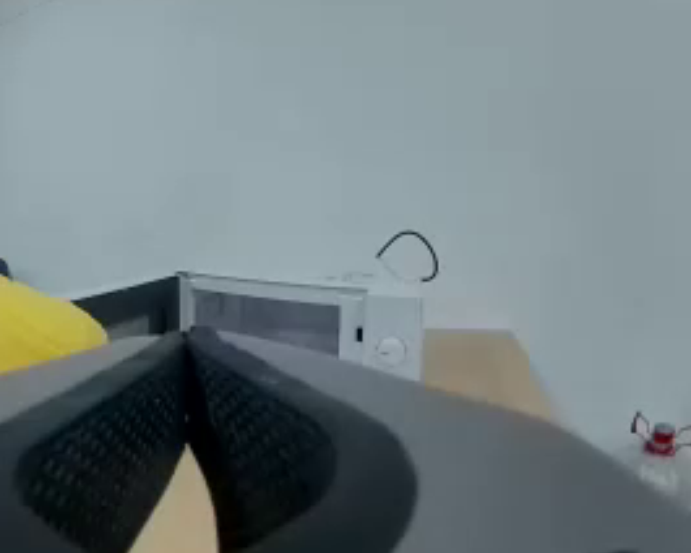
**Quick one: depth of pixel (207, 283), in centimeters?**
66.8cm

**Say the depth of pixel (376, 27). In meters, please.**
1.017m

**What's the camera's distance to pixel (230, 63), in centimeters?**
108.9cm

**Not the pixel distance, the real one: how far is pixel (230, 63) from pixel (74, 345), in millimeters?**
1184mm

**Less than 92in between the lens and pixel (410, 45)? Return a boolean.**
True

